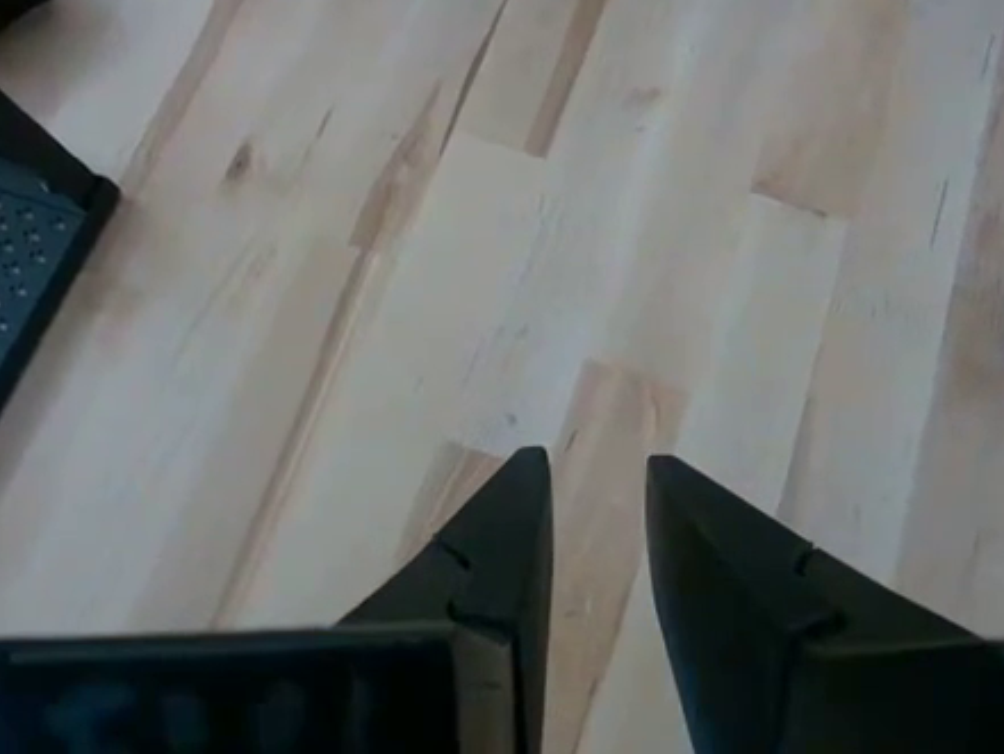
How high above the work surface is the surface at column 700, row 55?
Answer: About 0.0 inches.
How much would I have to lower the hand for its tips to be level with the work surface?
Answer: About 6.8 inches.
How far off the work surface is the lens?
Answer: About 11.2 inches.
